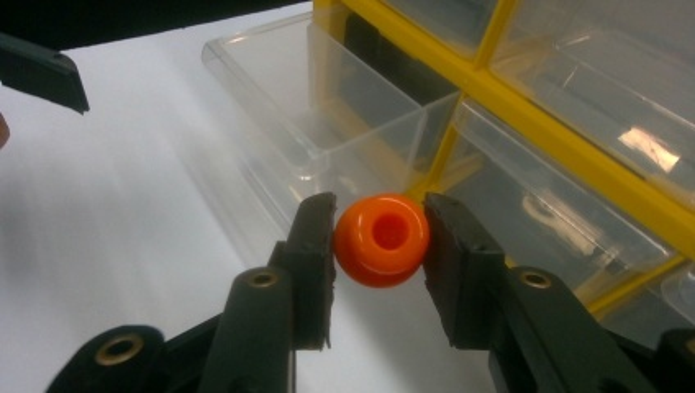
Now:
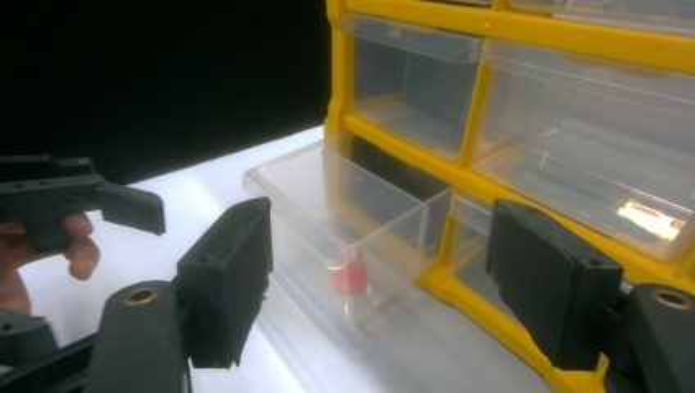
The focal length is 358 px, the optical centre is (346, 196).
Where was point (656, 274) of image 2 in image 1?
[688, 227]
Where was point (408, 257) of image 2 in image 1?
[395, 170]
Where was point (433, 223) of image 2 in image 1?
[430, 133]
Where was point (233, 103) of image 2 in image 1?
out of view
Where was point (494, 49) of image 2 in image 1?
out of view
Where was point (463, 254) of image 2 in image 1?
[457, 172]
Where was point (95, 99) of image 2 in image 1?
out of view
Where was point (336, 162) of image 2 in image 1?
[325, 45]
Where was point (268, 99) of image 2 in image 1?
out of view
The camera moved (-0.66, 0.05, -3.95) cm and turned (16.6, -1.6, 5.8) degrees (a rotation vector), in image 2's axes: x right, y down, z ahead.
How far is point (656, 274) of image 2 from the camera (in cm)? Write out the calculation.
Match in image 1: (688, 227)
Lens distortion: small
Corrected for the turn = (688, 227) rotated by (-16.6, 1.6, -5.8) degrees = (735, 300)
Shift in x = 735 - 656 = 79 px
Pixels from centre = 735 - 346 = 389 px
Depth = (focal length * move right - pixels from centre * move ahead) / shift = (358 * (-0.66) - 389 * (-3.95)) / 79 = (-236.28 - (-1536.55)) / 79 = 1300.27 / 79 = 16.5 cm
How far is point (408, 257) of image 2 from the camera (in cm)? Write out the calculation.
Match in image 1: (395, 170)
Lens distortion: small
Corrected for the turn = (395, 170) rotated by (-16.6, 1.6, -5.8) degrees = (409, 269)
Shift in y = 269 - 257 = 12 px
Pixels from centre = 269 - 196 = 73 px
Depth = (focal length * move down - pixels from centre * move ahead) / shift = (358 * 0.05 - 73 * (-3.95)) / 12 = (17.9 - (-288.35)) / 12 = 306.25 / 12 = 25.5 cm
